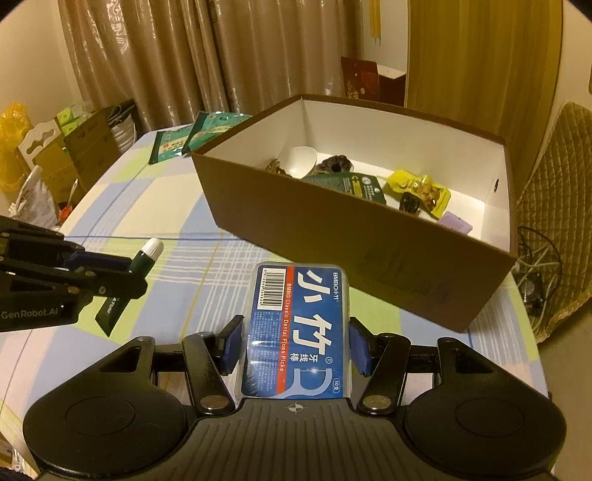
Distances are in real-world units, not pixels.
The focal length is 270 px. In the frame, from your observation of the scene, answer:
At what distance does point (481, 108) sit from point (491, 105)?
0.037 metres

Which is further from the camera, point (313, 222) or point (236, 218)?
point (236, 218)

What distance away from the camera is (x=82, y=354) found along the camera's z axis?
10.00 inches

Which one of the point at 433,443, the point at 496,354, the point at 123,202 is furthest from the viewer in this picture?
the point at 123,202

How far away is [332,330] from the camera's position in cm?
12.2

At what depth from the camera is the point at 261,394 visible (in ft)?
0.341

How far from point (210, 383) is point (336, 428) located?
0.114ft

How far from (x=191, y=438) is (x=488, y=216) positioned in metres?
0.389

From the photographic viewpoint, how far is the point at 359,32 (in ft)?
3.447

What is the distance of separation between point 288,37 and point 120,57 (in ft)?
3.401

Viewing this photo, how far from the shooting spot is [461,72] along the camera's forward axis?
1.607 ft

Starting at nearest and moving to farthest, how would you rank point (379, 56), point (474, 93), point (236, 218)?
1. point (236, 218)
2. point (474, 93)
3. point (379, 56)

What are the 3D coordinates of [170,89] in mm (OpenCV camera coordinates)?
(-719, -964, 1279)

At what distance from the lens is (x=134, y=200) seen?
466 mm

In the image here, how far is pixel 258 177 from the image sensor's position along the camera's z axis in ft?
0.830

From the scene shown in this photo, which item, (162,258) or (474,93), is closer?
(162,258)

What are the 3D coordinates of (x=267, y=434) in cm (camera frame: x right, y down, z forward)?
(-0.5, 3.6, 4.8)

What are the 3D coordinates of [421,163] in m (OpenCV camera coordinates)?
(0.199, -0.145, 0.386)

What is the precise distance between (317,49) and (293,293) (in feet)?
4.793

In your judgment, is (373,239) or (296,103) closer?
(373,239)

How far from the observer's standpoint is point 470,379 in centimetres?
5.9

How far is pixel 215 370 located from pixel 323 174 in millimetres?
334

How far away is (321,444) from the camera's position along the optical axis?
1.77 inches
